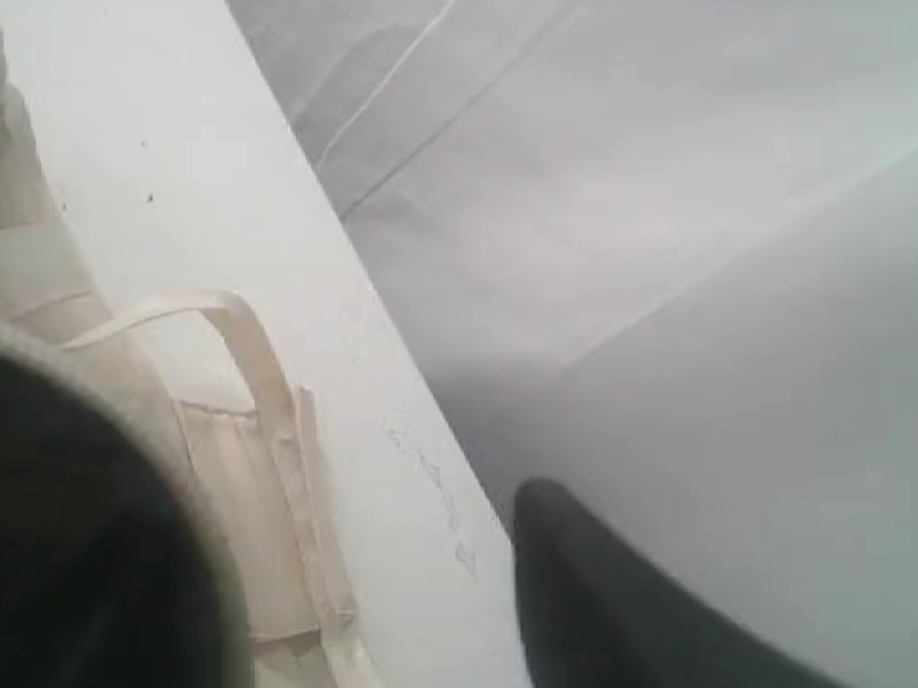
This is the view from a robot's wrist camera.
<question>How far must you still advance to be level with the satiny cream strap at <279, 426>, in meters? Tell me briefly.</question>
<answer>0.296 metres.</answer>
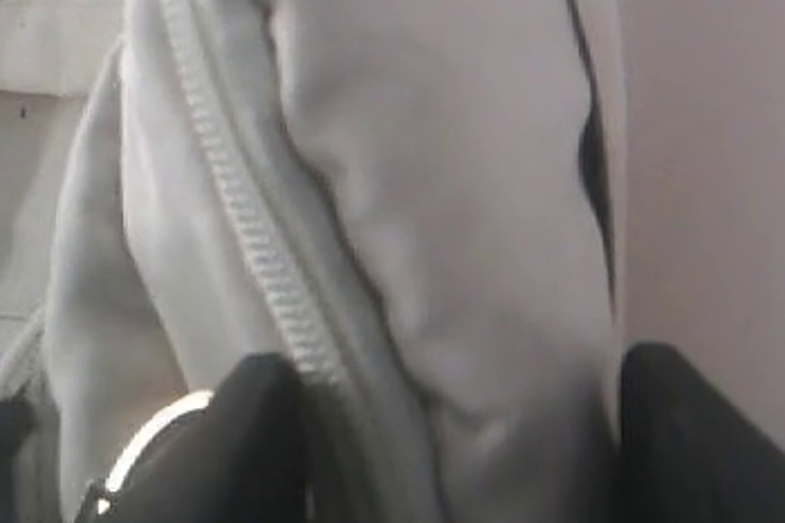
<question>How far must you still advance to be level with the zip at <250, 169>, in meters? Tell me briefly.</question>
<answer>0.011 metres.</answer>
